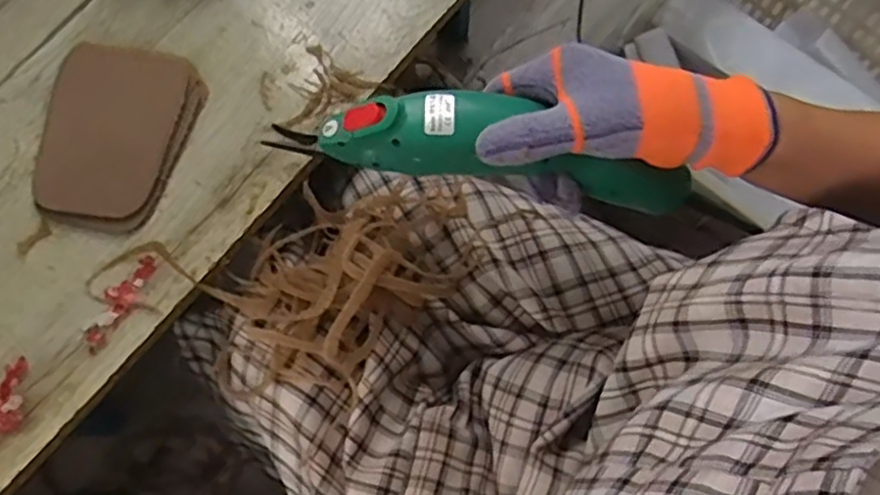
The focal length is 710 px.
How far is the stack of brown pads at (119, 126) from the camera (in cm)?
48.0
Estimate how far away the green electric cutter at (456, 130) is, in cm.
40.0
